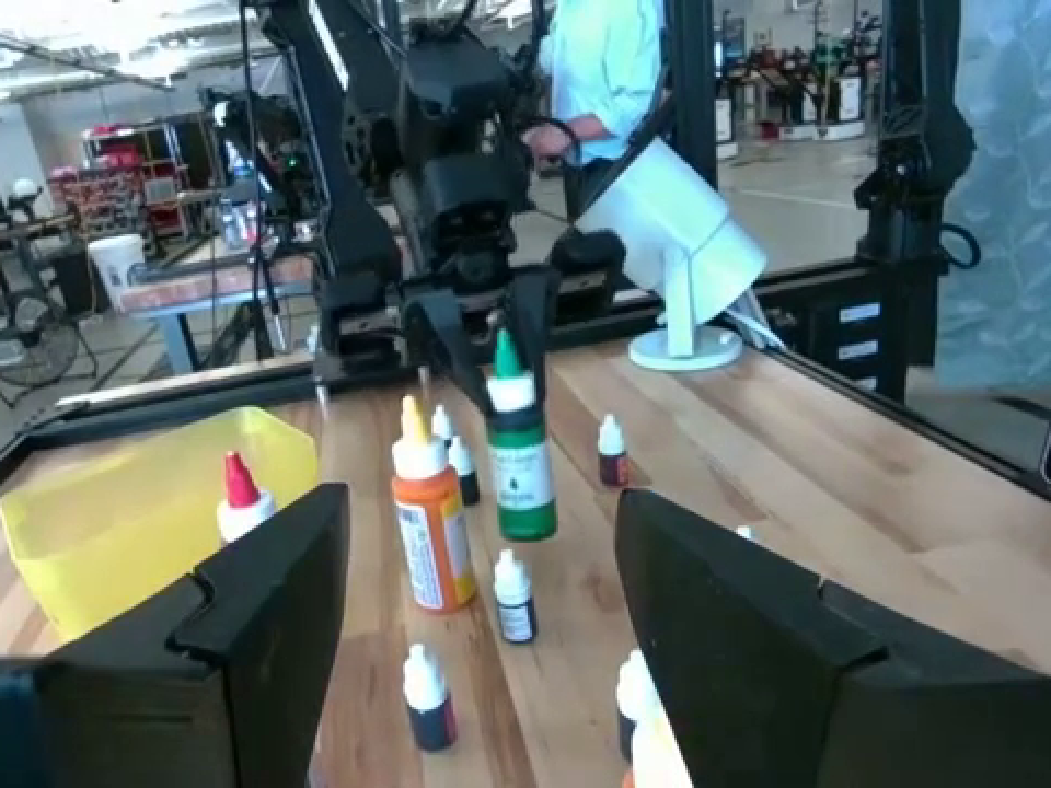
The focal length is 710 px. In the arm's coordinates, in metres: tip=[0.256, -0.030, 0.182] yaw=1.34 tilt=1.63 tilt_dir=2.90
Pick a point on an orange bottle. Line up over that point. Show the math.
Orange bottle: at (423, 478)
Going straight down, the gripper lands: below the picture
Offset right in the picture: about -0.030 m
Offset up in the picture: about 0.238 m
Picture right, in the arm's axes = (cos(yaw), sin(yaw)) = (cos(1.34), sin(1.34)) = (0.229, 0.973)
Picture up, in the arm's axes = (-sin(yaw), cos(yaw)) = (-0.973, 0.229)
Move = offset right * picture right + offset up * picture up = -0.030 * (0.229, 0.973) + 0.238 * (-0.973, 0.229) = (-0.238, 0.025) m
New position = tip + move = (0.256, -0.030) + (-0.238, 0.025) = (0.018, -0.005) m
Distance to move = sqrt((-0.238)^2 + 0.025^2) = 0.239 m
Lined up to begin with (within 0.02 m)? 0.239 >= 0.02, so no
